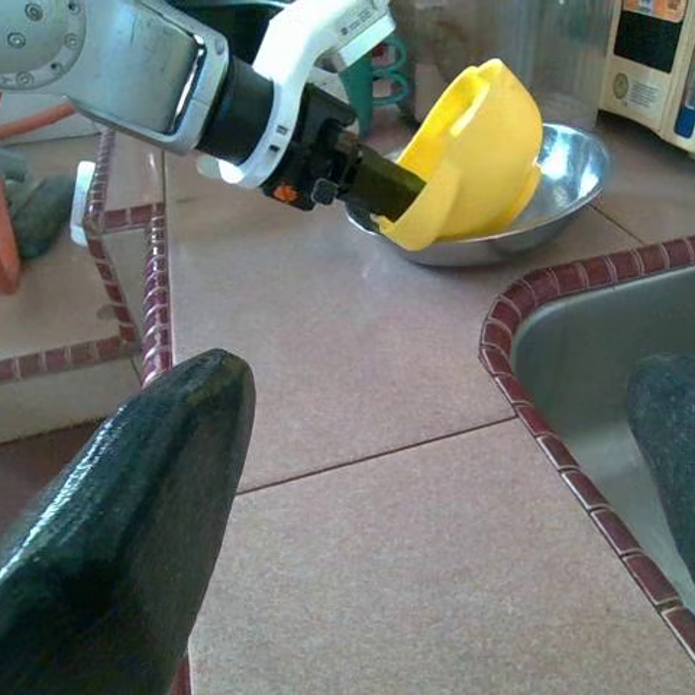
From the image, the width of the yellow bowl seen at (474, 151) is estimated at 3.9 in.
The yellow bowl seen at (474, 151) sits 11.4 in from the camera.
